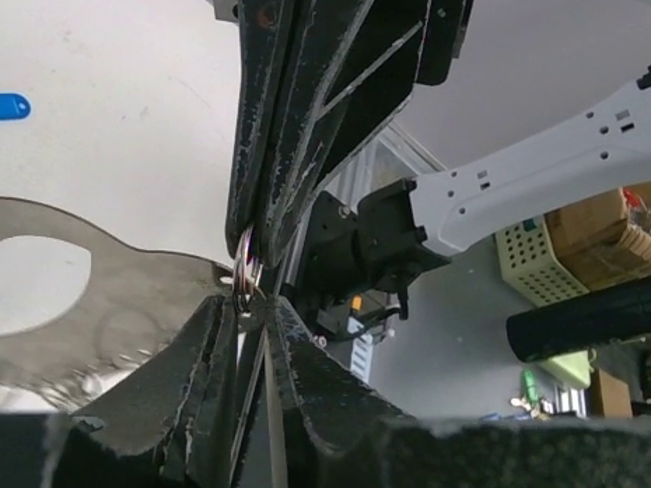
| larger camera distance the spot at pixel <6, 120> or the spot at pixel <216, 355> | The spot at pixel <6, 120> |
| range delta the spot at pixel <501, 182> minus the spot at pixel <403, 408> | -161 mm |
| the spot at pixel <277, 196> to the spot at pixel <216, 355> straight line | 52 mm |
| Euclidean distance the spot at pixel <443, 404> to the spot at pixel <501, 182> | 312 mm |
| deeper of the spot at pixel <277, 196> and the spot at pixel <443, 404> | The spot at pixel <443, 404> |
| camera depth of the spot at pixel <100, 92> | 521 mm |
